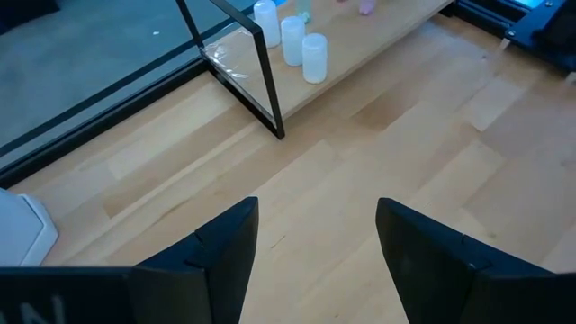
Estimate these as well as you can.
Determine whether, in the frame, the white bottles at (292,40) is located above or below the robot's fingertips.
above
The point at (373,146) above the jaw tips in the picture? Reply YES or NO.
YES
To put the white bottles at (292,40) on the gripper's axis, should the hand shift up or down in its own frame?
up
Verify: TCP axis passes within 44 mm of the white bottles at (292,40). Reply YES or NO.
NO
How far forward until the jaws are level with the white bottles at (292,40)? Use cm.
33.1 cm
